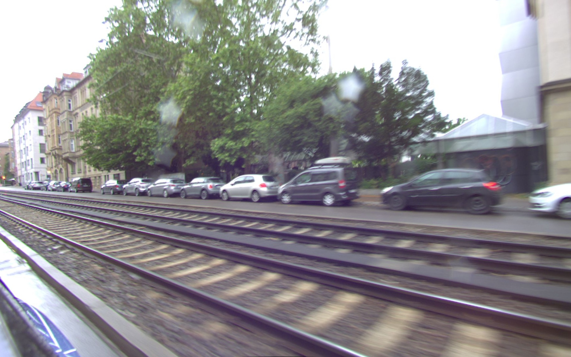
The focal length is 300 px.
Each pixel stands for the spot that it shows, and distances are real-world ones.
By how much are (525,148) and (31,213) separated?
24.2 metres

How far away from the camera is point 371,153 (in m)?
16.5

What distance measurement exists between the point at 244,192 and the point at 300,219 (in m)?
8.09

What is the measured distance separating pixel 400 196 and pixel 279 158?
1331cm

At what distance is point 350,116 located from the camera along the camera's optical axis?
17.3m

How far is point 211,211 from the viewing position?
1093 centimetres

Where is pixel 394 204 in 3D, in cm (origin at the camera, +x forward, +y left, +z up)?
(1111, -423, -99)

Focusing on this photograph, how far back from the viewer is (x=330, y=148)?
17874 mm

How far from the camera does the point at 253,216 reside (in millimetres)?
9468

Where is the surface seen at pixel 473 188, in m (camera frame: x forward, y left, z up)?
(9.47, -6.13, -0.33)

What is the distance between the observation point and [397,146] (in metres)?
17.3

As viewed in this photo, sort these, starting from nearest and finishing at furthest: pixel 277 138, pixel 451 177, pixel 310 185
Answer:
pixel 451 177 → pixel 310 185 → pixel 277 138

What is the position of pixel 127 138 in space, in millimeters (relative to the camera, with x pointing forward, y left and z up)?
(33741, 17514, 4294)

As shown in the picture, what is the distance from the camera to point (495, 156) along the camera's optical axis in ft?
48.2

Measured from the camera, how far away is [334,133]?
16.7m

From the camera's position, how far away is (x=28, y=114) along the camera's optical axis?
76020mm

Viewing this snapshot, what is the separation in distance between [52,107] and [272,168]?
57.6 m

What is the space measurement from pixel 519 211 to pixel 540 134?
5892mm

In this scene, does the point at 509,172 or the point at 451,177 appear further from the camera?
the point at 509,172

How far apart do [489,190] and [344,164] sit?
5780mm

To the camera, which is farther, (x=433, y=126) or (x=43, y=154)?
(x=43, y=154)

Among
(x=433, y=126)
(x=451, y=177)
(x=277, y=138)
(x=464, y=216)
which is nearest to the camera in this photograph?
(x=464, y=216)
